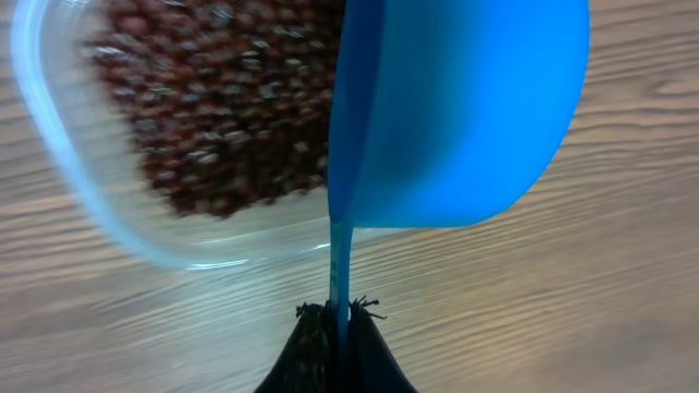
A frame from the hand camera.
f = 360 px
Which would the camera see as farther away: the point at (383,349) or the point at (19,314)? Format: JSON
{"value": "point at (19,314)"}
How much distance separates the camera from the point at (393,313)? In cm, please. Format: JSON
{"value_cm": 27.7}
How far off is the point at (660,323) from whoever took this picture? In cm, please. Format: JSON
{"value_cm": 36.6}
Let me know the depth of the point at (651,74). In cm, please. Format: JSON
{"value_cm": 23.5}
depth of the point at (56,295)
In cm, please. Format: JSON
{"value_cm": 21.0}
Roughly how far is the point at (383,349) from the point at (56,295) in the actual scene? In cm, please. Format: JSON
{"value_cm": 23.2}
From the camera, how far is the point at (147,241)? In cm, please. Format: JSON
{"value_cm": 20.9}
